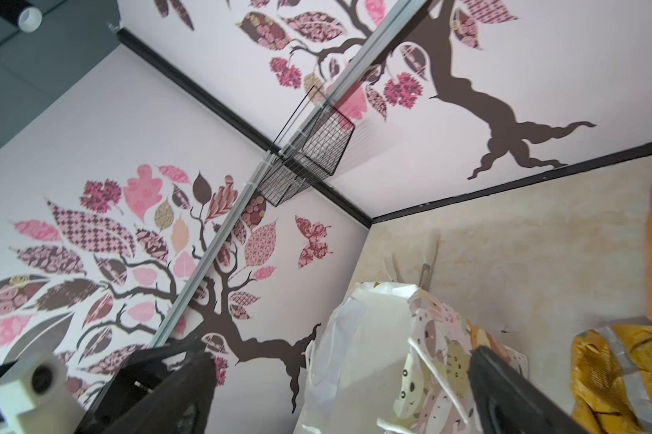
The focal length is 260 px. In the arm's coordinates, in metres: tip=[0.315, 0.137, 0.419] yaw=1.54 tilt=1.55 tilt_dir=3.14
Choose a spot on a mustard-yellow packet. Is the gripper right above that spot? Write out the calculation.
Mustard-yellow packet: at (651, 406)
Spot straight below the gripper: below the image
Offset right in the image: about 0.059 m
Offset up in the image: about 0.089 m
Image right, in the arm's axes = (cos(yaw), sin(yaw)) = (cos(1.54), sin(1.54)) = (0.031, 1.000)
Image up, in the arm's axes = (-sin(yaw), cos(yaw)) = (-1.000, 0.031)
Move = offset right * image right + offset up * image up = 0.059 * (0.031, 1.000) + 0.089 * (-1.000, 0.031) = (-0.087, 0.062) m
Target = tip + move = (0.315, 0.137) + (-0.087, 0.062) = (0.228, 0.199) m
Distance to move = sqrt((-0.087)^2 + 0.062^2) = 0.107 m
Lined up (within 0.02 m)? 0.107 >= 0.02, so no
